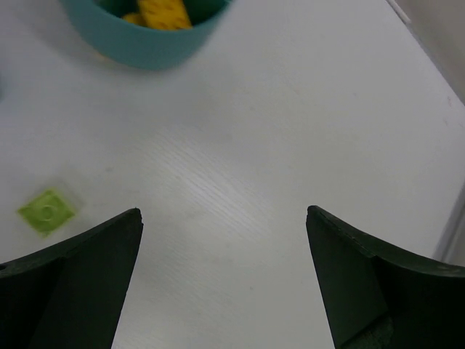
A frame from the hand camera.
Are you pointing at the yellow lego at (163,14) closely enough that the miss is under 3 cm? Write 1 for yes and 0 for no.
0
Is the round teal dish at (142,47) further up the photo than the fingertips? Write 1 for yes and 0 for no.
1.
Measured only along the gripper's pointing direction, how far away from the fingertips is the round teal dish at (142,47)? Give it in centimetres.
14.2 cm from the fingertips.
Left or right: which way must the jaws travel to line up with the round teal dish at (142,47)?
For the round teal dish at (142,47), it's left.
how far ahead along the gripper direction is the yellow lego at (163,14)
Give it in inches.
Around 6.2 in to go.
